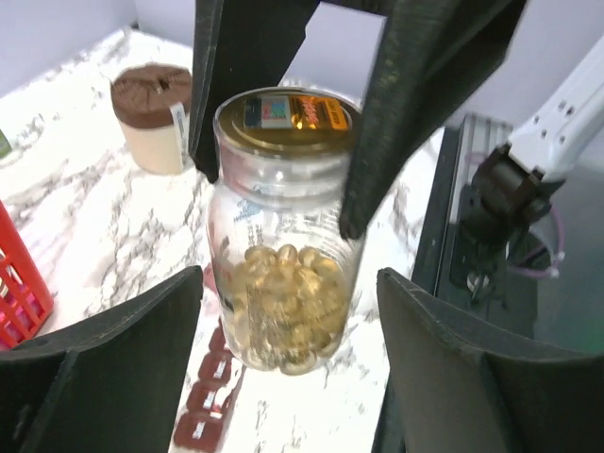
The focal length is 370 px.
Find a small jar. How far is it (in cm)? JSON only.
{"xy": [286, 269], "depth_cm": 10.5}
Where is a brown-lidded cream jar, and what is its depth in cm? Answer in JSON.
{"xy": [152, 93], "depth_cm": 47.1}
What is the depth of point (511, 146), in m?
0.419
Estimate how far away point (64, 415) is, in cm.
6.6
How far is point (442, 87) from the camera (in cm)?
10.3
